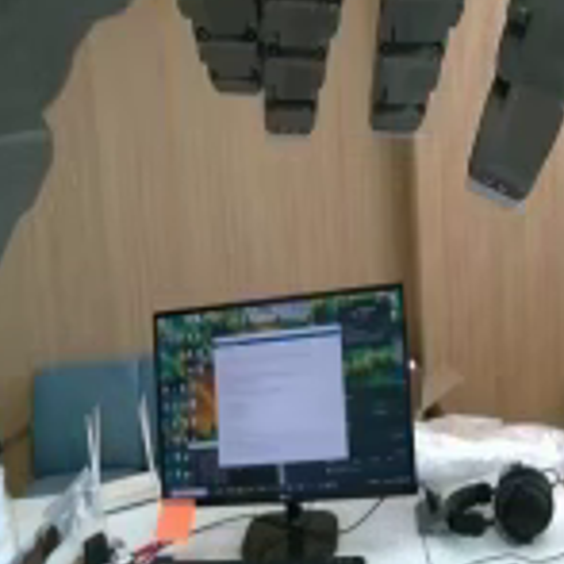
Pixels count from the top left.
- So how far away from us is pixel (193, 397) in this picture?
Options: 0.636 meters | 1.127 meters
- 1.127 meters
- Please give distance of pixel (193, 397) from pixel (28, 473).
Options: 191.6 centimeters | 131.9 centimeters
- 191.6 centimeters
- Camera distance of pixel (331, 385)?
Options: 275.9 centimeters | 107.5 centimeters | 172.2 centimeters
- 107.5 centimeters
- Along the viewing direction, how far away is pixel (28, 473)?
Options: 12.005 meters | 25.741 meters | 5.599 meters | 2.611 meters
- 2.611 meters
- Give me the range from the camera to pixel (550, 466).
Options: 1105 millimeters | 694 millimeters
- 1105 millimeters
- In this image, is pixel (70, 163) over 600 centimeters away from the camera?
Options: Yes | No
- No
